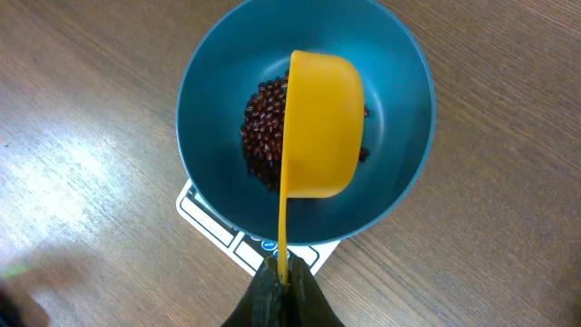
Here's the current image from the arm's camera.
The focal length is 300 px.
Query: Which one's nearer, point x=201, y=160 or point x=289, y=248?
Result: Point x=201, y=160
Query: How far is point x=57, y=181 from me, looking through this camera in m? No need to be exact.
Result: 0.36 m
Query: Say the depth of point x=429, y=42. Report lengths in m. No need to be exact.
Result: 0.27 m
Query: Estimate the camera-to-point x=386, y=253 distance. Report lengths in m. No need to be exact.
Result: 0.27 m
